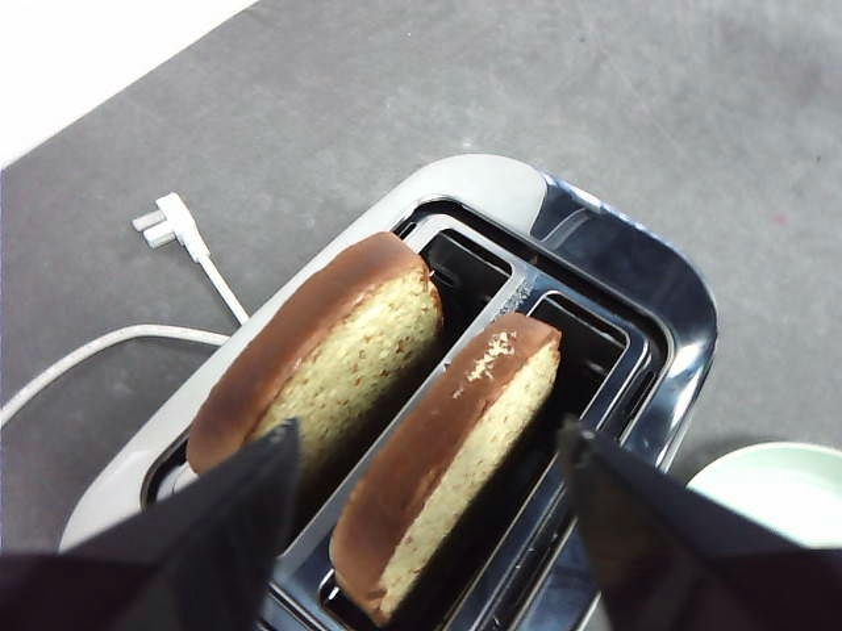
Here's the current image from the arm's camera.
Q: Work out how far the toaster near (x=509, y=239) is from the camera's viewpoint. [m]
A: Its depth is about 0.246m.
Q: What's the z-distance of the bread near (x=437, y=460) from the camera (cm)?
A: Somewhere near 15.1cm.
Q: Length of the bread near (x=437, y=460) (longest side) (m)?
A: 0.094m end to end.
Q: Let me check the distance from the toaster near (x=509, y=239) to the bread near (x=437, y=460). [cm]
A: About 12.1cm.
